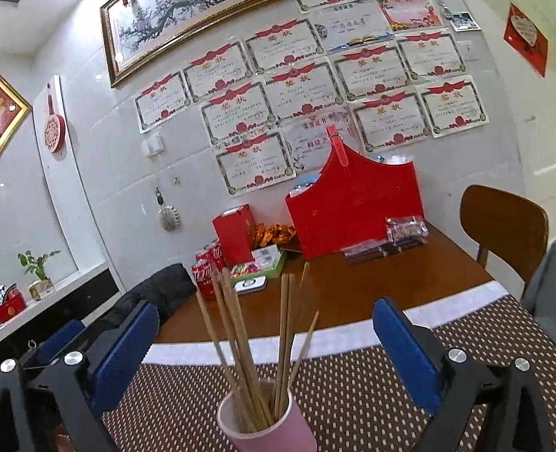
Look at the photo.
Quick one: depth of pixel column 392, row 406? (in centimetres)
26.2
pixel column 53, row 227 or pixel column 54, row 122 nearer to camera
pixel column 54, row 122
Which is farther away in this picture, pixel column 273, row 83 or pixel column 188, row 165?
pixel column 188, row 165
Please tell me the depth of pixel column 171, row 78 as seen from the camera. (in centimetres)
94.9
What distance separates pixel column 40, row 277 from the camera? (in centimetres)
90.5
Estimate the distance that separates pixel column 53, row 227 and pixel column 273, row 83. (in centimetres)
146.9
